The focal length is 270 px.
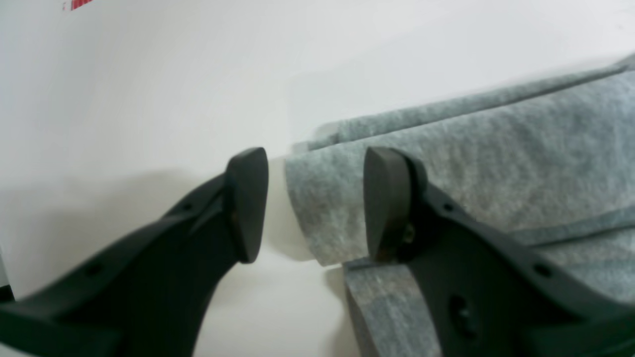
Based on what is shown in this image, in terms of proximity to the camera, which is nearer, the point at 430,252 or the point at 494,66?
the point at 430,252

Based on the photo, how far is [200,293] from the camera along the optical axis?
77 mm

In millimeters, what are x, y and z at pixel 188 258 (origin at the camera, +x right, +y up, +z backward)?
(-36, -21, -72)

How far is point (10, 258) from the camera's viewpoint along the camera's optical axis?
0.232m

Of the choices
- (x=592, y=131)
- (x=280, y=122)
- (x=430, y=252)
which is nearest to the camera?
(x=430, y=252)

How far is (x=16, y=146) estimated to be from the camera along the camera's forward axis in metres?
0.221

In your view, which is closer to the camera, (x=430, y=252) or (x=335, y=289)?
(x=430, y=252)

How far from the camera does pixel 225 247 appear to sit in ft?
0.285

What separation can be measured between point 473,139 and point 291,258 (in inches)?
5.08

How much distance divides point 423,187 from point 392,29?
0.119 meters

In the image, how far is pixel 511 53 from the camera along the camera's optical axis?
0.146 m

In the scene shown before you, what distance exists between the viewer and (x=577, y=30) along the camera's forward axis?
139mm

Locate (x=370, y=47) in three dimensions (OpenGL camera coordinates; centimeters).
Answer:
(2.9, 8.0, -16.0)

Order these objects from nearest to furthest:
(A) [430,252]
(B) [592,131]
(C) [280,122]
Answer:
(A) [430,252]
(B) [592,131]
(C) [280,122]

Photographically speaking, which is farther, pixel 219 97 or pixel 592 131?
pixel 219 97

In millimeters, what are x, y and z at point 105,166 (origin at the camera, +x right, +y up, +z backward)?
(-166, 11, -204)

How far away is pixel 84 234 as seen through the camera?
0.213m

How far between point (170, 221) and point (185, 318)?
2.6 cm

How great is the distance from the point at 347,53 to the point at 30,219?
0.957 ft

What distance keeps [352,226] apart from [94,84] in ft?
0.718

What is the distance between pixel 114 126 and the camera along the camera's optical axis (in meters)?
0.200

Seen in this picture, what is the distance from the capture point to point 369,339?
0.513 ft

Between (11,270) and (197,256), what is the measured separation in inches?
11.60
